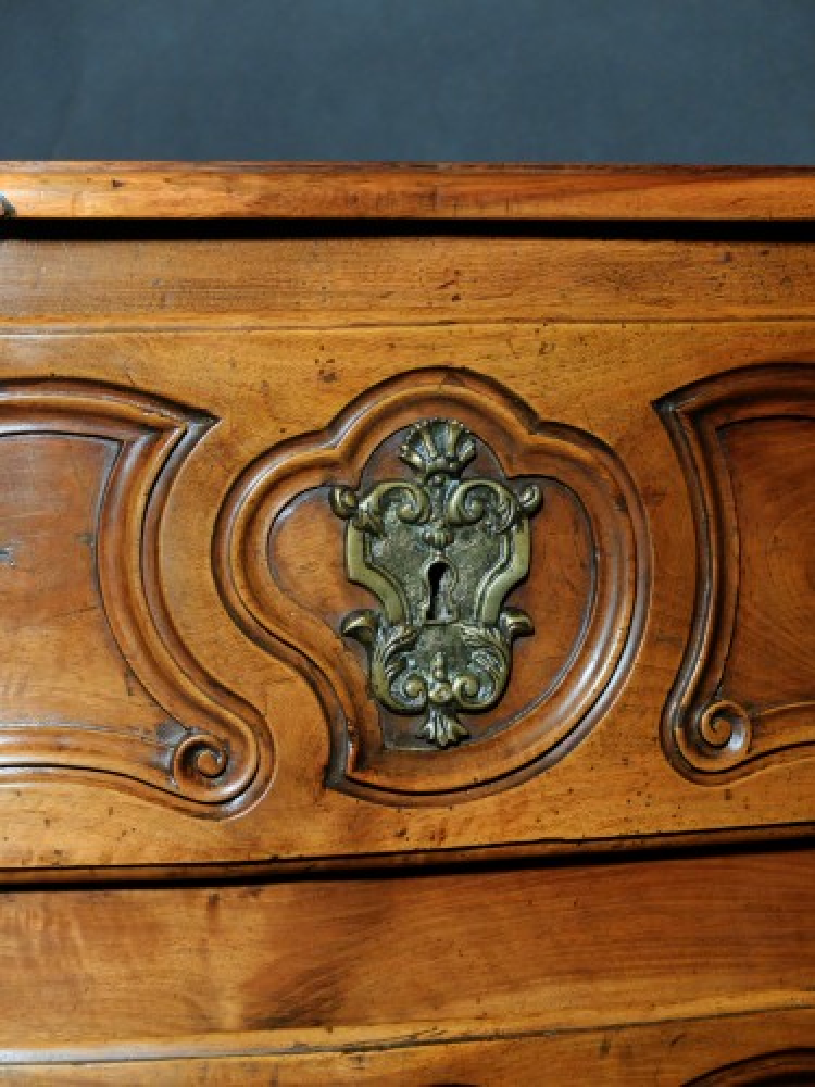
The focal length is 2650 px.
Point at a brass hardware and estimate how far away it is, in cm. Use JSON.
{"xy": [440, 581], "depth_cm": 93.8}
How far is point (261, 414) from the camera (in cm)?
91.9
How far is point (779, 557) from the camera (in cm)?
96.6
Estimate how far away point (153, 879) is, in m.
0.936
